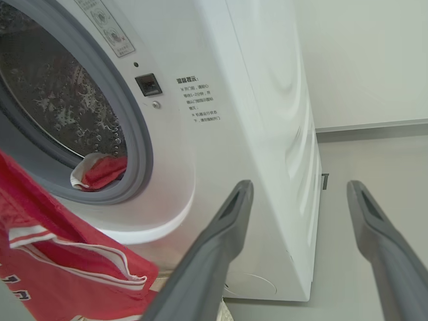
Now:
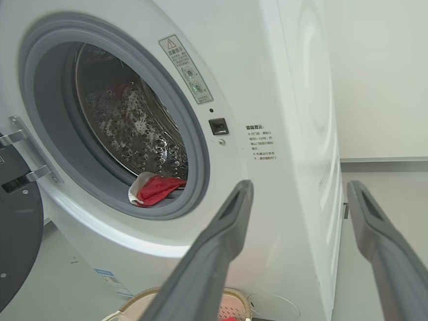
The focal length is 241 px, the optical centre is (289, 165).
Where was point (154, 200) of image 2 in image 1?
[103, 183]
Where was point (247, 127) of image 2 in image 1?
[178, 81]
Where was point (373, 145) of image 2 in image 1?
[350, 112]
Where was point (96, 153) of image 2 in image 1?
[30, 134]
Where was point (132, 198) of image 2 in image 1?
[75, 182]
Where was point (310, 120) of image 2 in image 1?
[267, 76]
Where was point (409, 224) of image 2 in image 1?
[388, 190]
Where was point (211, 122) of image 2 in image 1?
[139, 79]
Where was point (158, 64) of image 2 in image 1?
[63, 9]
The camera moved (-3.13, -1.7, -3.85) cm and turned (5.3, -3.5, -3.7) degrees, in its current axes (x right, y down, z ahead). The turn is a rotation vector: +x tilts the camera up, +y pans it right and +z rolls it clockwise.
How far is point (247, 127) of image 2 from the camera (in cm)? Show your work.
Same point in image 1: (178, 81)
Lens distortion: small
Corrected for the turn = (178, 81) rotated by (-5.3, 3.5, 3.7) degrees = (203, 101)
Disparity in x = 203 - 247 = -44 px
Pixels from centre = 203 - 289 = -86 px
Depth = (focal length * move right - pixels from centre * move ahead) / disparity = (241 * (-3.13) - (-86) * (-3.85)) / (-44) = (-754.33 - 331.1) / (-44) = -1085.43 / (-44) = 24.7 cm
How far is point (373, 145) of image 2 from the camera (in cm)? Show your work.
Same point in image 1: (350, 112)
Lens distortion: small
Corrected for the turn = (350, 112) rotated by (-5.3, 3.5, 3.7) degrees = (367, 139)
Disparity in x = 367 - 373 = -6 px, too small to triangulate
Depth by eye: about 81.0 cm
